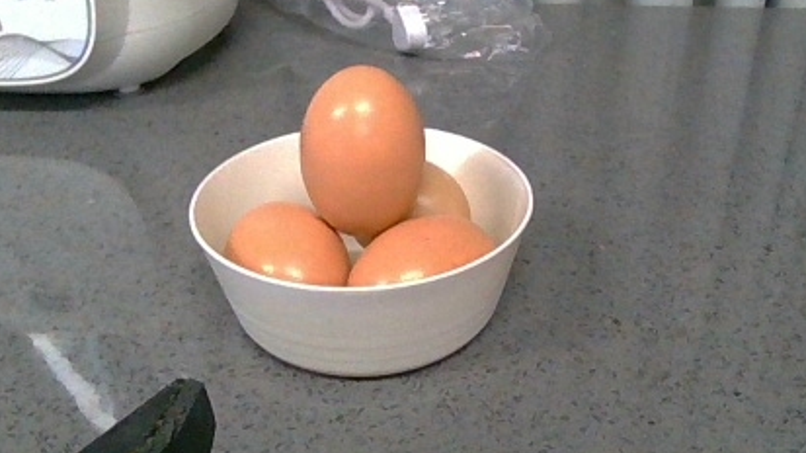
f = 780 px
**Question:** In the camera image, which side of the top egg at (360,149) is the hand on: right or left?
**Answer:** Right.

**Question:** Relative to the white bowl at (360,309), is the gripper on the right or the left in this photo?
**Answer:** Right.

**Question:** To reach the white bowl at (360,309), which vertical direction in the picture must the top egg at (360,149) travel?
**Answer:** Down.

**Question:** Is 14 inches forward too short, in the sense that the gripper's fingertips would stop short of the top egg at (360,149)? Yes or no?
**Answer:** No.

